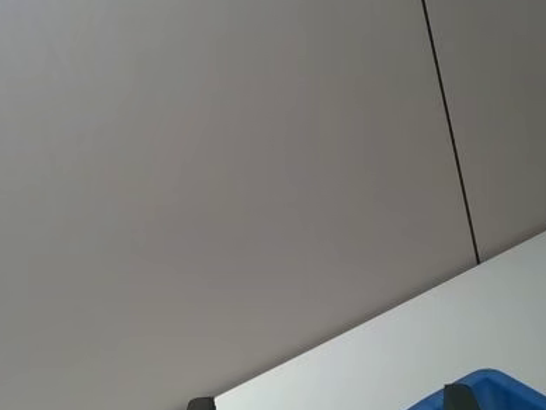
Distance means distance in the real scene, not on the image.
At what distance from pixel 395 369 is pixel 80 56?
15.76 inches

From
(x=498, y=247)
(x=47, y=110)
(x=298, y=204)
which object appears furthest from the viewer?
(x=498, y=247)

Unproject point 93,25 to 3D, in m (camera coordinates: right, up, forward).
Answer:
(-0.154, 0.154, 0.487)

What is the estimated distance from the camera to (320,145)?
578 millimetres

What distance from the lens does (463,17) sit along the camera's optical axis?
0.613 meters

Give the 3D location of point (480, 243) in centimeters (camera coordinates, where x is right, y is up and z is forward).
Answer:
(26.0, -4.8, 67.7)

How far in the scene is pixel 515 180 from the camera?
67.8 centimetres

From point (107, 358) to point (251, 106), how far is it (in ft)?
0.922

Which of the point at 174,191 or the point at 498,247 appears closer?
the point at 174,191

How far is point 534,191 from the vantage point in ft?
2.271

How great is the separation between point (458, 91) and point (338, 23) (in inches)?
6.59

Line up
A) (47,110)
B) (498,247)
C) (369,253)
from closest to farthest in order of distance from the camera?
(47,110)
(369,253)
(498,247)

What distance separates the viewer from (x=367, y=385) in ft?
1.657

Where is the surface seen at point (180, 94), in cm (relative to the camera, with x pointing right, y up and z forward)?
(-8.5, 10.2, 52.1)

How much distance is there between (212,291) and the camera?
561 mm

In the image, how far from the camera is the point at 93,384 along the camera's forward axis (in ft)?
1.744

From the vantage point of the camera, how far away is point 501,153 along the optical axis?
0.664m

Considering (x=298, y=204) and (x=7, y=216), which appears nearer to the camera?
(x=7, y=216)

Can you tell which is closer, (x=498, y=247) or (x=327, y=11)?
(x=327, y=11)

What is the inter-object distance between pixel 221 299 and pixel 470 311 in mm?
261

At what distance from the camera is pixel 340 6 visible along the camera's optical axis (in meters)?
0.561

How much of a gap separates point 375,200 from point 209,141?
19.8cm

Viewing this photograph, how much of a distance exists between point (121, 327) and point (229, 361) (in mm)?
119
